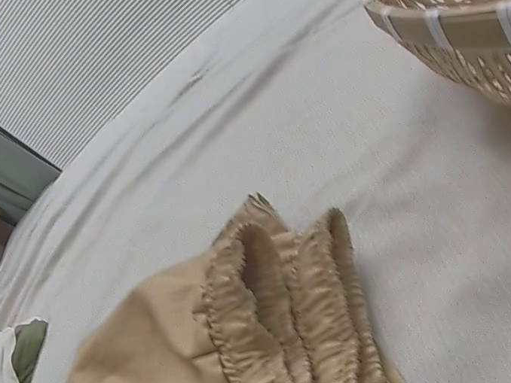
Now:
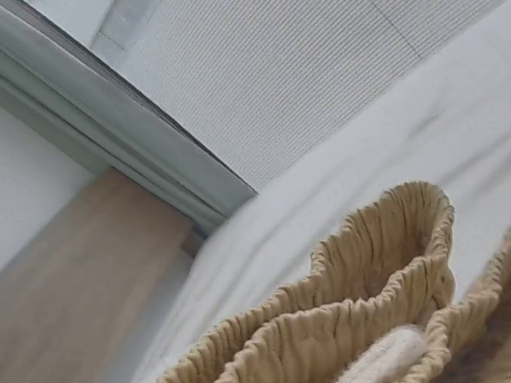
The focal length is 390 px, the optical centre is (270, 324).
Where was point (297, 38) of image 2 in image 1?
[89, 12]
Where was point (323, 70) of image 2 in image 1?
[116, 42]
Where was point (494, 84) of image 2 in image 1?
[247, 43]
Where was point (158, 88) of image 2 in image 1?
out of view
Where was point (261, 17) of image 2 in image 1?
out of view
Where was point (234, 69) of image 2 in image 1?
[27, 48]
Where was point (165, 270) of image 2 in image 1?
out of view
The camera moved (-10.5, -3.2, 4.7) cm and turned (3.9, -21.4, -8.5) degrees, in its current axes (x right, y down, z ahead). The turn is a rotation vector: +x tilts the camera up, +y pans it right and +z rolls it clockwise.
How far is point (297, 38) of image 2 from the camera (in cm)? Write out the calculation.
In image 1: (89, 12)
Lens distortion: too large to triangulate
Depth ≈ 98.6 cm
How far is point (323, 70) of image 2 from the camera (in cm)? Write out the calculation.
In image 1: (116, 42)
Lens distortion: too large to triangulate
Depth ≈ 103.3 cm
